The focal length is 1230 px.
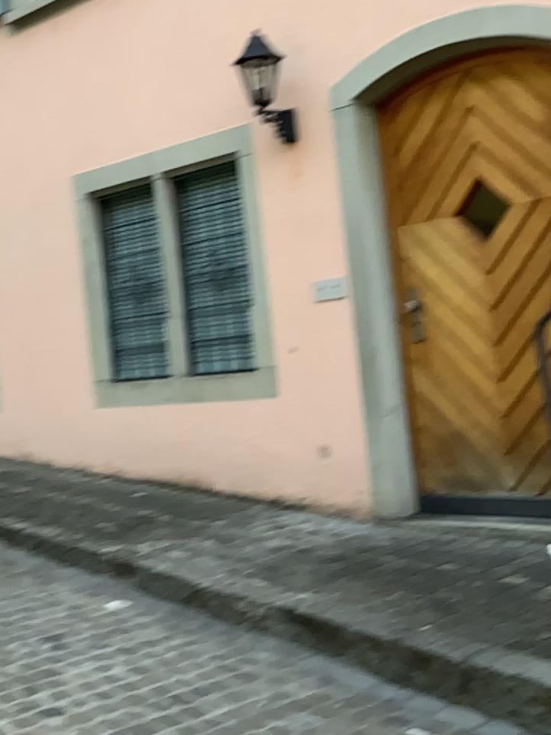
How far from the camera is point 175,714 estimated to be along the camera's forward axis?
3.84m

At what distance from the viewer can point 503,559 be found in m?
4.82

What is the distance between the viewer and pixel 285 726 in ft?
12.3

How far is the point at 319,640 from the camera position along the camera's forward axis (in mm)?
4398
